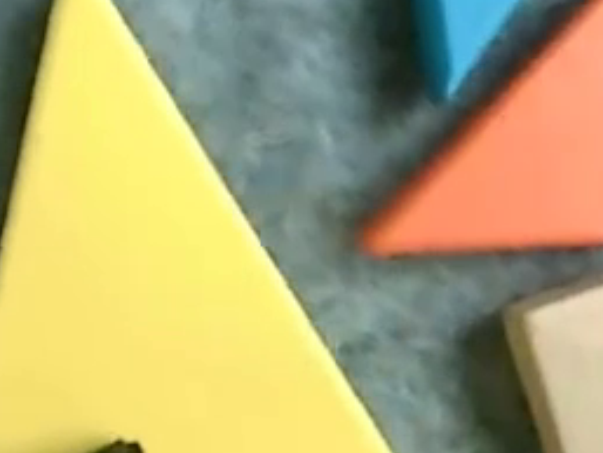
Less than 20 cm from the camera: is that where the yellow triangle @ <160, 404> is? yes
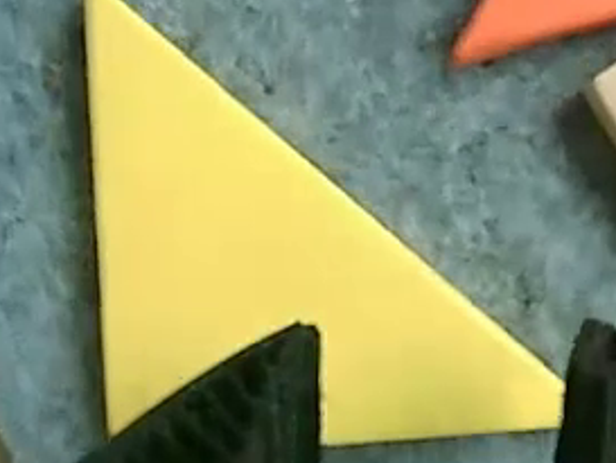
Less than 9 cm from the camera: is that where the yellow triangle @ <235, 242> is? no
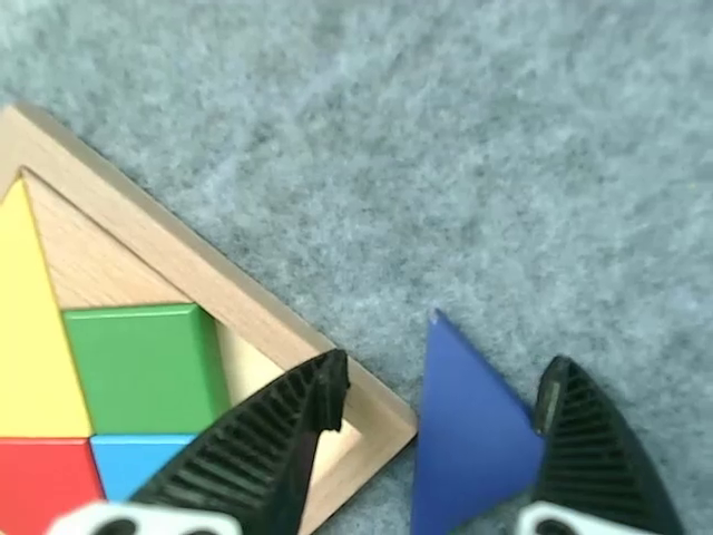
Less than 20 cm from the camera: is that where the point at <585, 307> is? yes
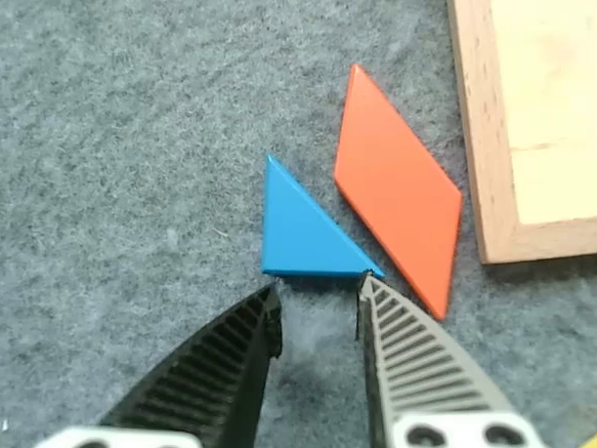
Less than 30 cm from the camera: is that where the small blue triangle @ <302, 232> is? yes
